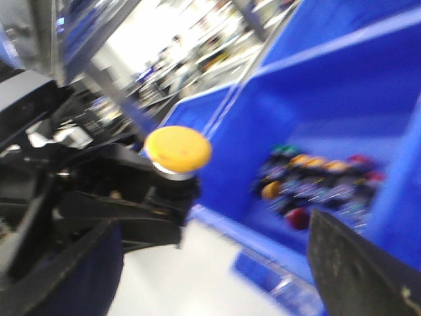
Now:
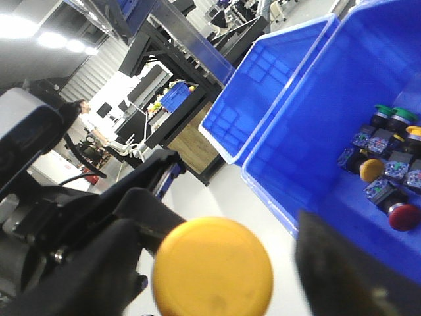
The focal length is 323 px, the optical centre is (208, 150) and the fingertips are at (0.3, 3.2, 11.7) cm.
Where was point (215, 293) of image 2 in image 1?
[182, 149]
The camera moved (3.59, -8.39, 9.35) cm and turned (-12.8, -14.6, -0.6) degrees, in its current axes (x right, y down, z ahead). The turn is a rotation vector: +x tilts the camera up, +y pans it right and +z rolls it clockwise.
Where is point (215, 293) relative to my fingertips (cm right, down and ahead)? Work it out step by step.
Match in image 1: (182, 149)
Lens distortion: small
Without the rotation = (182, 149) rotated by (12.8, 14.6, 0.6) degrees = (266, 75)
Disparity in y = 75 - 293 = -218 px
Pixels from centre = 75 - 150 = -75 px
Depth = (focal length * move down - pixels from centre * move ahead) / disparity = (323 * (-8.39) - (-75) * 9.35) / (-218) = (-2709.97 - (-701.25)) / (-218) = -2008.72 / (-218) = 9.2 cm
Right of the camera = (x - centre x) * depth / focal length = (215 - 208) * 9.2 / 323 = 0.2 cm
Down from the camera = (y - centre y) * depth / focal length = (293 - 150) * 9.2 / 323 = 4.1 cm
From the fingertips = (right, down, depth) - fingertips = (0.2, 4.1, 9.2) - (0.3, 3.2, 11.7) = (-0.1, 0.9, -2.5) cm
Would closing now pinch that exact spot? maybe
